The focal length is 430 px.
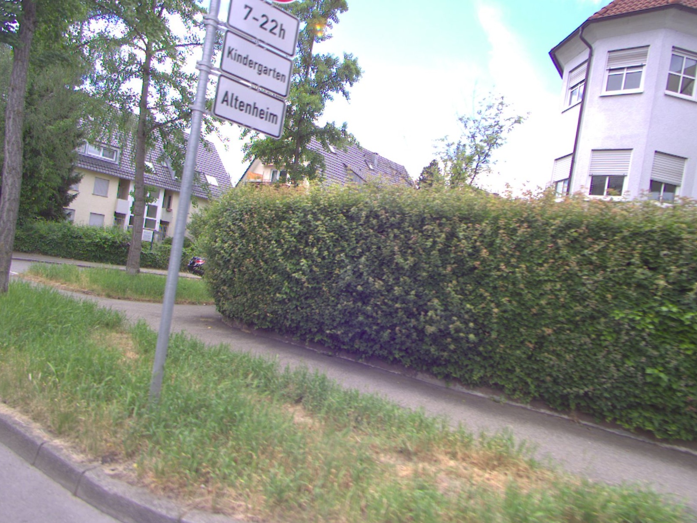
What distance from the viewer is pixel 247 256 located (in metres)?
7.72

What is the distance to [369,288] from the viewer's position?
6187 mm

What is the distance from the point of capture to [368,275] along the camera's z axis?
6.10 metres

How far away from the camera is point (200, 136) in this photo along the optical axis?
336 cm

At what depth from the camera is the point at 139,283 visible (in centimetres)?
1159

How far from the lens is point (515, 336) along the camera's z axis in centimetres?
520

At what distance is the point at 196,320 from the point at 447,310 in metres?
5.71

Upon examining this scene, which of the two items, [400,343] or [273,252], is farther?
[273,252]

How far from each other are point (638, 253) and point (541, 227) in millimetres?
1047

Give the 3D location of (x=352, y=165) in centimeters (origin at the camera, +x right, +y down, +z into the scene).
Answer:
(7, -144, 678)

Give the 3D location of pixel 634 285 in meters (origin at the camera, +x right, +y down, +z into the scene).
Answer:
(3.09, 0.24, 4.51)

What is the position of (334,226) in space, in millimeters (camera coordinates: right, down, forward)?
(-213, -519, 6745)

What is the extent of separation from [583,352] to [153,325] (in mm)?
6757

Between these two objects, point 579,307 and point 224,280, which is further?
point 224,280

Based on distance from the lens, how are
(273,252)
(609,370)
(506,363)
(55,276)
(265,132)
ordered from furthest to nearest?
1. (55,276)
2. (273,252)
3. (506,363)
4. (609,370)
5. (265,132)

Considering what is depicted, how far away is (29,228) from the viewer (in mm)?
19347

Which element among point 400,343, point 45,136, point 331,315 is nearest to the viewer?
point 400,343

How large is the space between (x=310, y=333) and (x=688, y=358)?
5045mm

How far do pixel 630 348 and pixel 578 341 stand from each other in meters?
0.50

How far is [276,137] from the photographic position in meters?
3.65

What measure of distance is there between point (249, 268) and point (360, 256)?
235 cm

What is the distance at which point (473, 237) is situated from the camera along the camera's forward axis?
18.1 ft

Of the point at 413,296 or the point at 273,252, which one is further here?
the point at 273,252
